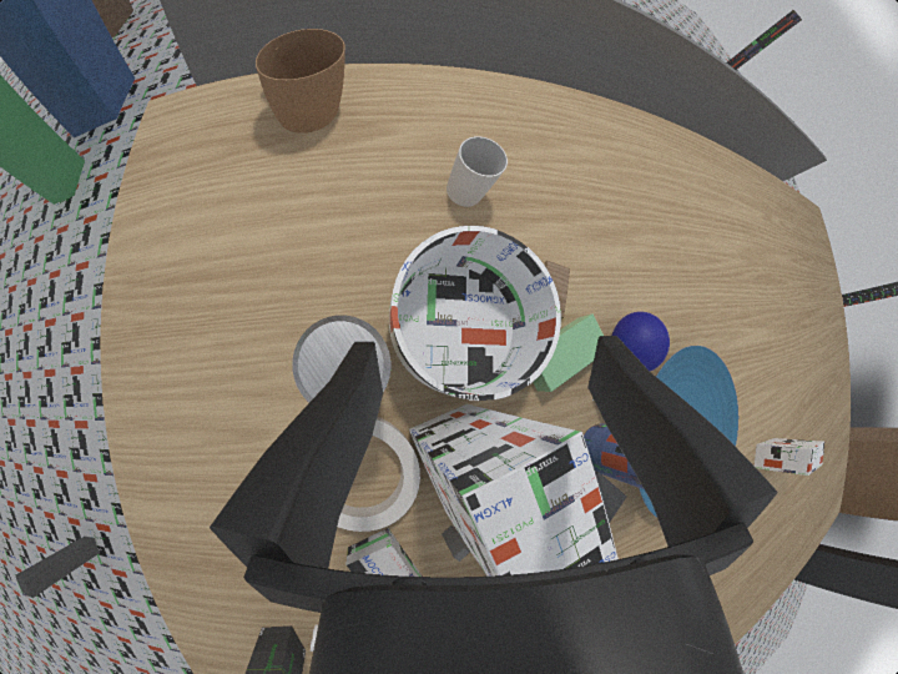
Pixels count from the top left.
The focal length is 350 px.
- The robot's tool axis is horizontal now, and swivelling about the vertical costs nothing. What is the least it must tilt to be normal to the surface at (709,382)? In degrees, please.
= 67
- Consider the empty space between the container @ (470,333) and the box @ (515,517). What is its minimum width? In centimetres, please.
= 1
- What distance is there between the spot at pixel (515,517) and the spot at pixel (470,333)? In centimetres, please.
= 21
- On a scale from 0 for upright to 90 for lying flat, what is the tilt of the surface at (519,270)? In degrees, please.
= 1
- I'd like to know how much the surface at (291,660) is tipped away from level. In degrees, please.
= 90
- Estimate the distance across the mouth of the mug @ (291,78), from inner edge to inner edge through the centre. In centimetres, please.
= 9
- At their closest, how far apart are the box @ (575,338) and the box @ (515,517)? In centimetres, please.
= 7
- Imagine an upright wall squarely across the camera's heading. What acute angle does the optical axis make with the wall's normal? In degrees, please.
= 75
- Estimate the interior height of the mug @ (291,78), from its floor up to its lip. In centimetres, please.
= 8
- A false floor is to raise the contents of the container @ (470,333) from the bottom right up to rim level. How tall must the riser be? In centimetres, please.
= 8
